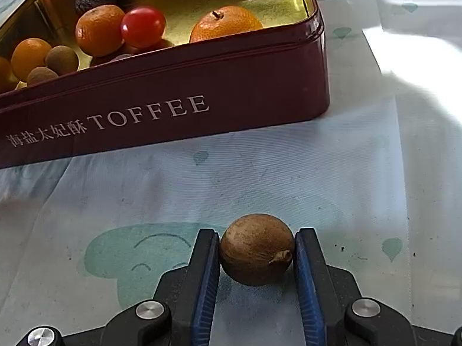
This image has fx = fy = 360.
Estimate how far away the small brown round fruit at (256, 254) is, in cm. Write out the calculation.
Physical span ≈ 2.4 cm
Edge pixels: (255, 286), (259, 213)
Span in pixels = √((259 − 255)² + (286 − 213)²) = 73 px
Depth = focal length × physical span / span in pixels = 360 × 2.4 / 73 = 11.8 cm
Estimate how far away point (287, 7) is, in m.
0.240
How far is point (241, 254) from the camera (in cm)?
10.9
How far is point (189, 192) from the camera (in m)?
0.155
